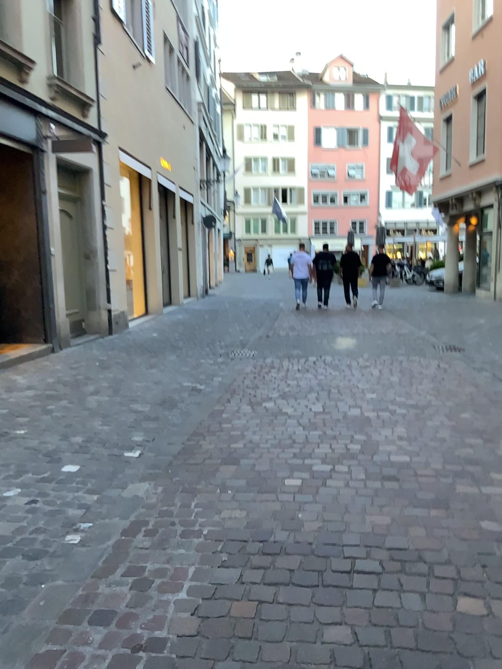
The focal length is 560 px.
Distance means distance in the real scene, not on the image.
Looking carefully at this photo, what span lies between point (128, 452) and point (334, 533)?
1.75 meters

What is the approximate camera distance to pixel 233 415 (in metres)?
4.65

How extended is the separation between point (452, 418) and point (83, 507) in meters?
2.82

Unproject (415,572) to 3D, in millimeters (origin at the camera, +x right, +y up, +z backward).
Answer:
(654, -967, -2209)

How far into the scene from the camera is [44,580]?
89.6 inches

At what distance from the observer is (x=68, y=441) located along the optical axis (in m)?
4.00

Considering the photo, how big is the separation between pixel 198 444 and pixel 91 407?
137 cm

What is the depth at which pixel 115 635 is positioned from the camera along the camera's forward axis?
191 centimetres

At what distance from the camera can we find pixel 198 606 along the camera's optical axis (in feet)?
6.70

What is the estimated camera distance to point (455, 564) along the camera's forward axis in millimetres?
2262

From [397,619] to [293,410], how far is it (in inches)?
111

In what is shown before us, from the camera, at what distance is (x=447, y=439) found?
3844mm

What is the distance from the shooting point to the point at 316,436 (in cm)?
401

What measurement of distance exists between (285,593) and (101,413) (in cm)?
298

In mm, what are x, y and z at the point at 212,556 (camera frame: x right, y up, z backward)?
(-162, -978, -2387)

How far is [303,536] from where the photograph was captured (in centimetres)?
254

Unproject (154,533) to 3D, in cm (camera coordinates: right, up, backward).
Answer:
(-45, -97, -264)
